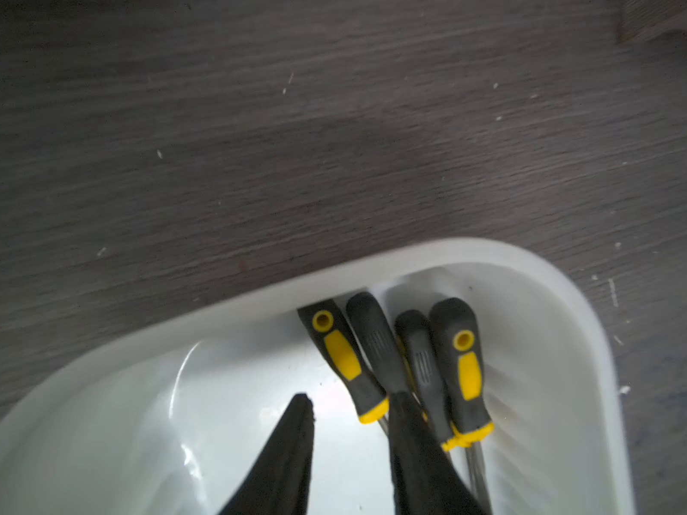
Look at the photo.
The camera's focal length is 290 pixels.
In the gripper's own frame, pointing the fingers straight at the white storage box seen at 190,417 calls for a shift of 6.2 cm left and 2.0 cm down.
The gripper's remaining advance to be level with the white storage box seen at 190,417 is 1.1 cm.
